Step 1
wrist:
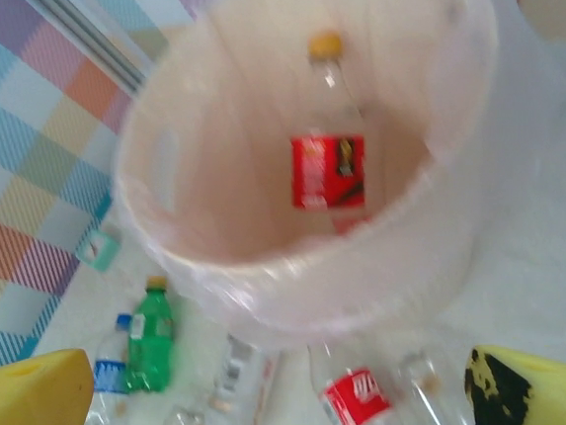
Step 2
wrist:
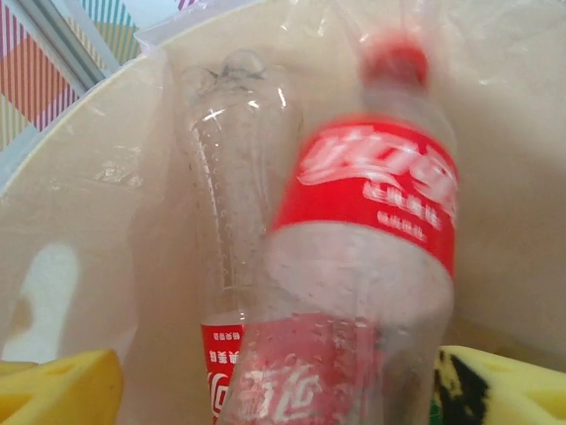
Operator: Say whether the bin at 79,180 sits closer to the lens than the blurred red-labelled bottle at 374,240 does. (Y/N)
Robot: N.
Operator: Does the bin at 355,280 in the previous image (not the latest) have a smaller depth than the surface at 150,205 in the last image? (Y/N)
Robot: N.
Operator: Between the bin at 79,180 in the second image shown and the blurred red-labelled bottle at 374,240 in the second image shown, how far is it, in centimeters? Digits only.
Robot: 13
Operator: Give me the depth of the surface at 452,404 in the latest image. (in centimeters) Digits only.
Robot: 9
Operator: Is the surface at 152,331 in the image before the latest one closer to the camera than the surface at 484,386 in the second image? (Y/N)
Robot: N.
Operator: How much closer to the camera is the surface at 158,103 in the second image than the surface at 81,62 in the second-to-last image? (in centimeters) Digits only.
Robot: 55
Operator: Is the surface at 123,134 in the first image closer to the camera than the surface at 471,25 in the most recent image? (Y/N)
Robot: N.
